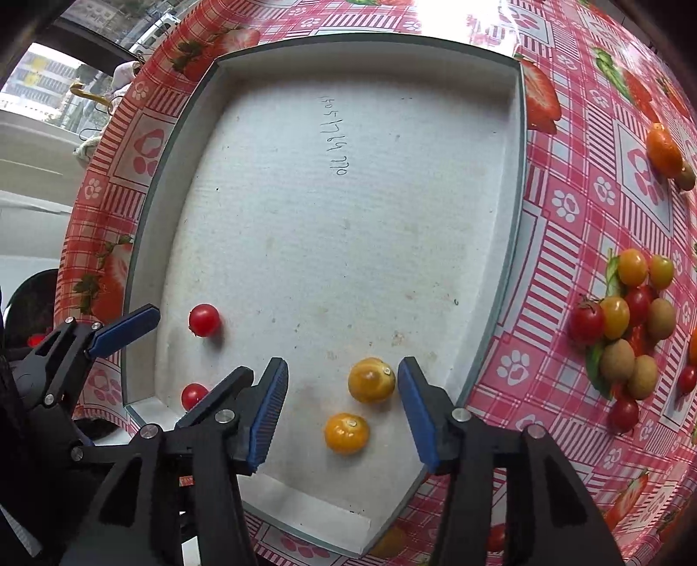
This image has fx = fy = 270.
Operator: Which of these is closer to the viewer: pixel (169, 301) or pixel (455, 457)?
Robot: pixel (455, 457)
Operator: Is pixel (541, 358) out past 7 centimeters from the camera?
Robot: yes
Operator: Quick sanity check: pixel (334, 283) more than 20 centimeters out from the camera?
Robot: no
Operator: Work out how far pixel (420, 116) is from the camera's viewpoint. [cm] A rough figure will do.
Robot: around 12 centimeters
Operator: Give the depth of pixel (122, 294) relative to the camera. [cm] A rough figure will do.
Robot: around 18 centimeters
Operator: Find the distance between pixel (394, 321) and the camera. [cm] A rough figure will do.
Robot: around 12 centimeters
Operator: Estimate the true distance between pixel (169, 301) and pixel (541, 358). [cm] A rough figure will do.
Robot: around 24 centimeters
